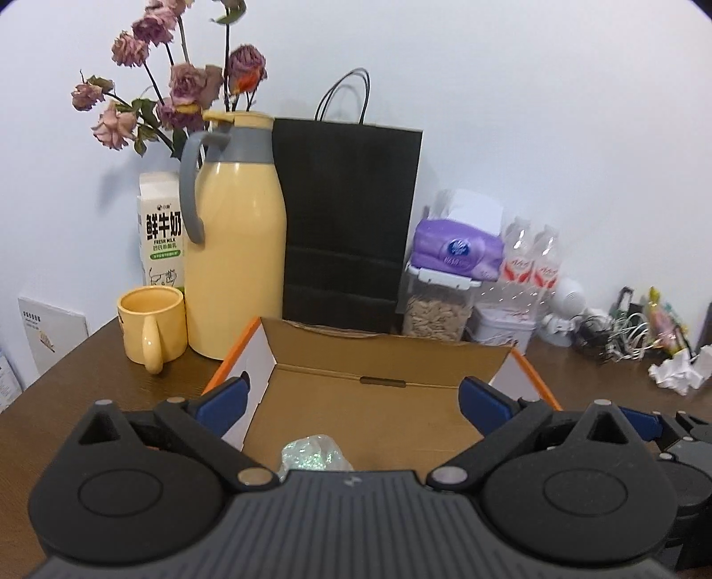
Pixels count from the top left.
Which of the yellow mug at (x=151, y=325) and the tissue pack at (x=458, y=246) is the camera farther from? The tissue pack
depth of the yellow thermos jug at (x=233, y=236)
In cm, please. 35.4 cm
depth from camera for the open cardboard box at (x=378, y=401)
In cm, please. 37.7 cm
How far does the camera sit from the black paper bag at (x=347, y=218), in cm? 48.3 cm
What's the additional depth of point (x=541, y=349) compared with the milk carton at (x=160, y=231), in cm? 11.7 cm
Camera-to-point (x=416, y=44) range, in cm? 46.3 cm
